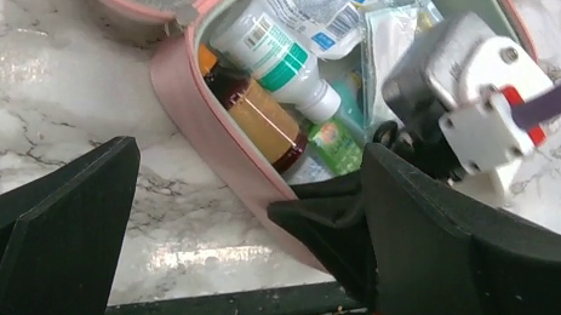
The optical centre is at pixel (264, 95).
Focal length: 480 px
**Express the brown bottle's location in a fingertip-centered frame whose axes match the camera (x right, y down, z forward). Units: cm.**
(0.0, -0.9, 15.6)

